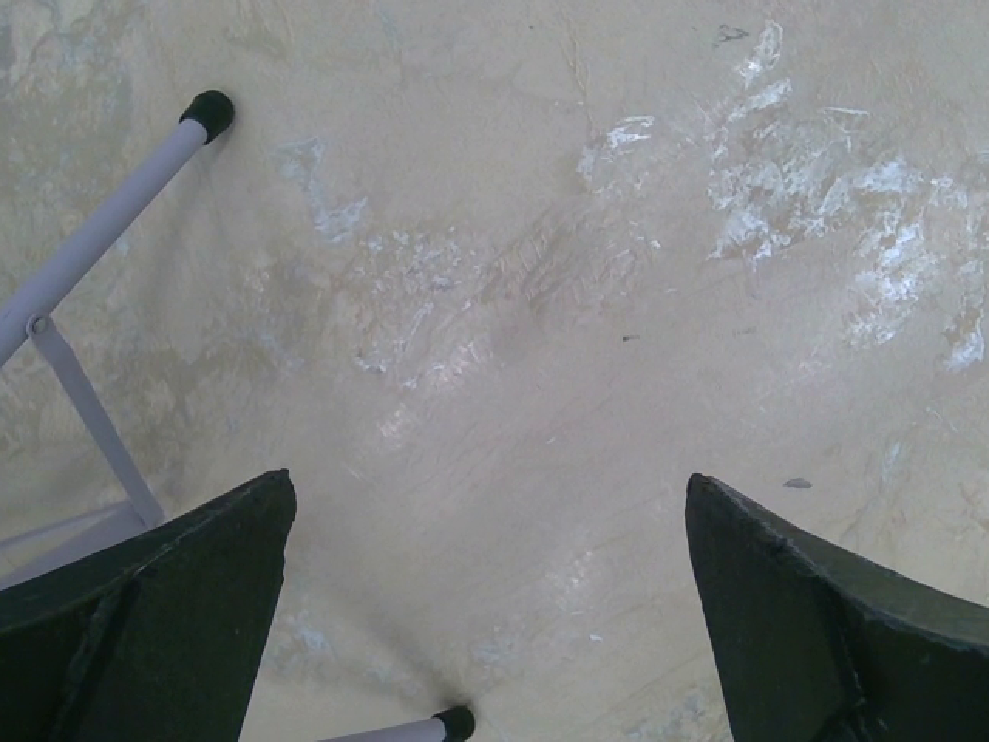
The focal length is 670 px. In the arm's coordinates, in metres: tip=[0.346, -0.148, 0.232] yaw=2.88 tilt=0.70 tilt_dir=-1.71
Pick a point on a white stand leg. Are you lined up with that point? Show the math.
White stand leg: pixel (45, 294)
Where the gripper would land if lowered straight down: (547, 360)
Offset right in the image ≈ -0.189 m
Offset up in the image ≈ 0.037 m
Image right, in the arm's axes = (cos(yaw), sin(yaw)) = (cos(2.88), sin(2.88)) = (-0.966, 0.259)
Image up, in the arm's axes = (-sin(yaw), cos(yaw)) = (-0.259, -0.966)
Move = offset right × image right + offset up × image up = -0.189 × (-0.966, 0.259) + 0.037 × (-0.259, -0.966) = (0.173, -0.085) m
Target = tip + move = (0.346, -0.148) + (0.173, -0.085) = (0.519, -0.233) m
Distance to move = √(0.173² + (-0.085)²) = 0.193 m
Lined up (within 0.02 m)? 0.193 ≥ 0.02, so no
